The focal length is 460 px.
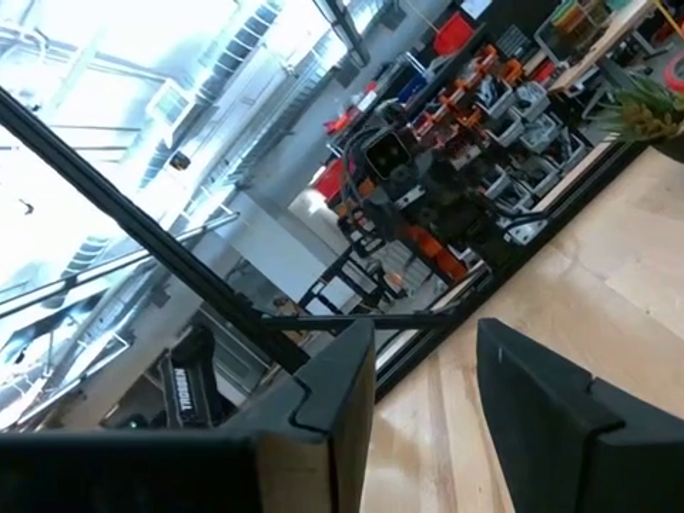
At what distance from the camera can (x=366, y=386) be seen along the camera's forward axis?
88mm

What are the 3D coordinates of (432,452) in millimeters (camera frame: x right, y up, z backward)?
(101, -217, -502)

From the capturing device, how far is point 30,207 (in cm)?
371.4

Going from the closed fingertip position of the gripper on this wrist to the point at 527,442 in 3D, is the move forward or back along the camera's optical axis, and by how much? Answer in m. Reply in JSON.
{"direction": "back", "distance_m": 0.035}

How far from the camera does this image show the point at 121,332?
457.4 cm

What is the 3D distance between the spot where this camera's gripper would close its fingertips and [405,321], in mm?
622

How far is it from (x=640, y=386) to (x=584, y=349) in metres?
0.088

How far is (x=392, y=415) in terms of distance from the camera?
677 mm

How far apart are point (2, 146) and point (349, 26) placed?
3.093m

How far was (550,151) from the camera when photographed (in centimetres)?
202.7

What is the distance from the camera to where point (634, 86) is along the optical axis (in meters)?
0.470

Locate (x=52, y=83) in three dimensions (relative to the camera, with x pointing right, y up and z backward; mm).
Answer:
(-1912, 1149, -3187)

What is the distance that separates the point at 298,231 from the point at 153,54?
6.633 ft

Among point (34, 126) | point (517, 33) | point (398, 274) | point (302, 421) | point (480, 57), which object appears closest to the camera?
point (302, 421)

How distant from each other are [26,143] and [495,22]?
3.799 m

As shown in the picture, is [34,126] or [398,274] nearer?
[34,126]

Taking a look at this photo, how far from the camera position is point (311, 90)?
4.775 m

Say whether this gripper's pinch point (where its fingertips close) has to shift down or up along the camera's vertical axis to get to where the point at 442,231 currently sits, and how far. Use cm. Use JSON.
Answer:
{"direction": "up", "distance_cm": 5.6}

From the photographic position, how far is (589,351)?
40.3 centimetres

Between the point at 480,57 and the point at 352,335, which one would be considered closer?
the point at 352,335

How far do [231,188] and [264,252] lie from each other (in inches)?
29.38

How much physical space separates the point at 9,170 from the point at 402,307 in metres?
2.983

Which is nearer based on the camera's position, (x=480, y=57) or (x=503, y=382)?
(x=503, y=382)

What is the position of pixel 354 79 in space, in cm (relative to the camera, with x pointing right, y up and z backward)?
(13.6, 180.9, -469.4)

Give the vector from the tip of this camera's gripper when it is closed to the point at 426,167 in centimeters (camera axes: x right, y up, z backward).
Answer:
(7.3, 11.4, -38.0)

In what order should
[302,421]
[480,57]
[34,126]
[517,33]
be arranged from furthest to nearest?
[517,33] > [480,57] > [34,126] > [302,421]

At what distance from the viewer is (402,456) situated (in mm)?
554
